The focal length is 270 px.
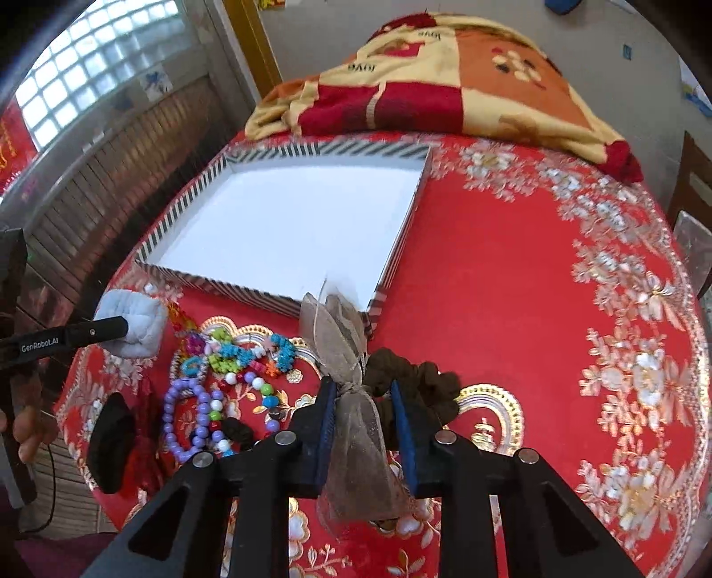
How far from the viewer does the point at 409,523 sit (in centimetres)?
13.1

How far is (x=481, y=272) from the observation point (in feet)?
0.69

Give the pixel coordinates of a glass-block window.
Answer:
(103, 66)

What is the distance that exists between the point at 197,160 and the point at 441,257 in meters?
0.68

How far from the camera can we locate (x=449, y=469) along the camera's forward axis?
2.59 inches

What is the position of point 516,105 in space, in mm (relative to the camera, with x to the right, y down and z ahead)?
(245, -325, 276)

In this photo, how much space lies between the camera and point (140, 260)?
0.28 m

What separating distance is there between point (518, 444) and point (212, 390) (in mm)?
232

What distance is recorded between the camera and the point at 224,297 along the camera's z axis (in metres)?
0.24

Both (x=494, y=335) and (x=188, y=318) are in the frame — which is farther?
(x=188, y=318)

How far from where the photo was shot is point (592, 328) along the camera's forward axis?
0.537ft

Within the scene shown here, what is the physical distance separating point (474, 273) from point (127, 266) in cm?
50.9

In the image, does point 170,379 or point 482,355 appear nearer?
point 482,355

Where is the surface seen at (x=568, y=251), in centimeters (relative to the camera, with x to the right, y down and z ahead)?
(20.3, -6.2, 20.4)

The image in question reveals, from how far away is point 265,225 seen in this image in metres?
0.29

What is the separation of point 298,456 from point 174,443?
0.585ft

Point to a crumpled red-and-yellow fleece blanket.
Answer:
(445, 84)

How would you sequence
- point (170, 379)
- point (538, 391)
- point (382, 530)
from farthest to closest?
point (170, 379), point (538, 391), point (382, 530)

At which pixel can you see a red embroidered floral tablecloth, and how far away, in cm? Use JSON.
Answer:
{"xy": [511, 311], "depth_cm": 18.7}

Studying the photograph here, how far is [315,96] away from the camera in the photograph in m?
0.39
